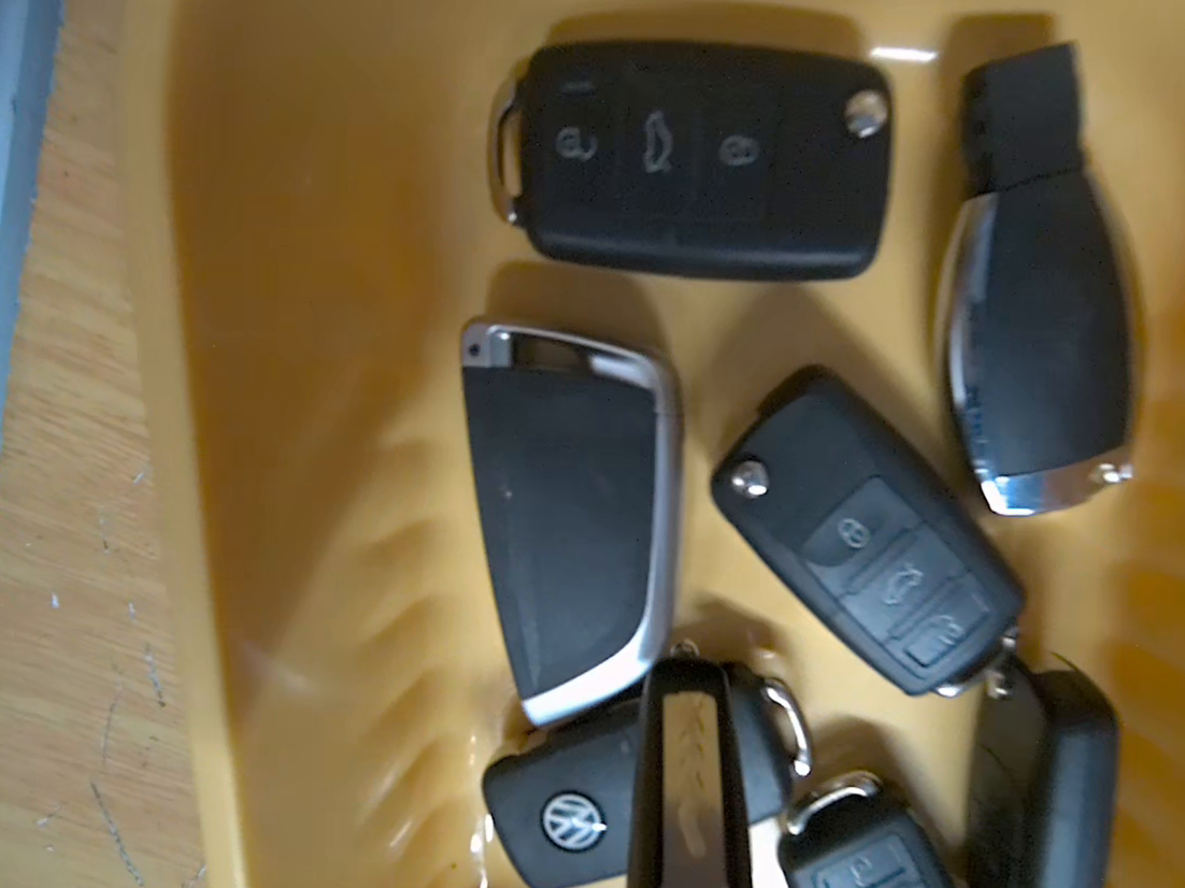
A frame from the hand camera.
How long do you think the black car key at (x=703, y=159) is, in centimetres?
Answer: 7.0
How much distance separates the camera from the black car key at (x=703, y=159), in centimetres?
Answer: 12.4
